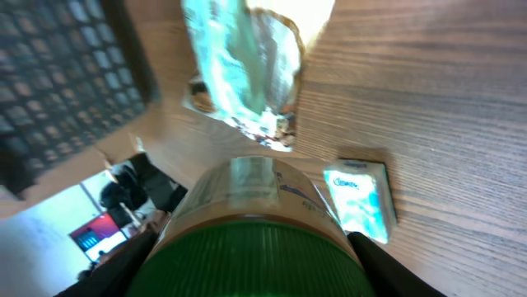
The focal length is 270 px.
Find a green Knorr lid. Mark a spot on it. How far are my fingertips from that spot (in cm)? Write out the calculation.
Where the fingertips would meet: at (260, 245), depth ~ 9.5 cm
Green Knorr lid: at (240, 258), depth ~ 5.8 cm
Ahead = object depth - fingertip depth = 5.8 - 9.5 = -3.7 cm
Right of the fingertips ~ -0.4 cm
Down from the fingertips ~ -1.1 cm
Distance = sqrt(ahead**2 + right**2 + down**2) = sqrt((-3.7)**2 + (-0.4)**2 + (-1.1)**2) = 3.9 cm
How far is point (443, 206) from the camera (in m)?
0.22
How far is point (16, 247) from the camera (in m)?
3.25
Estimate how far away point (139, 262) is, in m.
0.07
